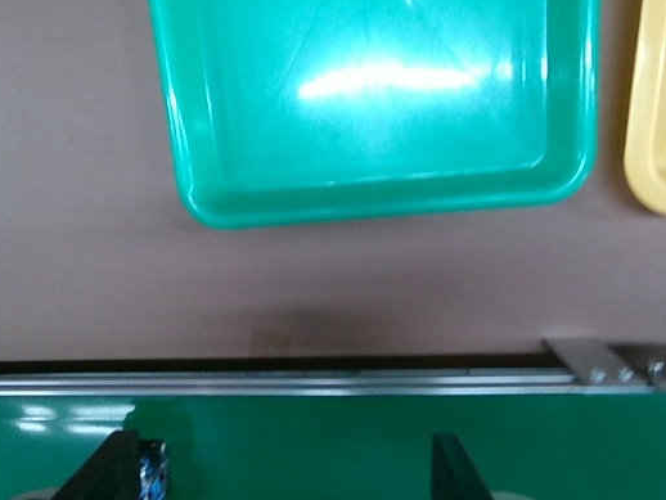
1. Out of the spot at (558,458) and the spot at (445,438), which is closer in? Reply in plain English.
Between the spot at (558,458) and the spot at (445,438), the lens is nearest to the spot at (445,438).
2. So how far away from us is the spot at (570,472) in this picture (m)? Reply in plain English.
The distance between the camera and the spot at (570,472) comes out to 0.281 m.
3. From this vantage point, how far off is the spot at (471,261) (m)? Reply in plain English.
The spot at (471,261) appears at a camera distance of 0.330 m.
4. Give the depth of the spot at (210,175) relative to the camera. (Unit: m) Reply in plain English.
From the lens, the spot at (210,175) is about 0.327 m away.
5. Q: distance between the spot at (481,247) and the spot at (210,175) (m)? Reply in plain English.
The spot at (210,175) lies at a distance from the spot at (481,247) of about 0.184 m.
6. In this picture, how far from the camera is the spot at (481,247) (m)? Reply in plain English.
The spot at (481,247) has a depth from the camera of 0.327 m.
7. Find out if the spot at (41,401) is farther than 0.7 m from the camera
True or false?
false
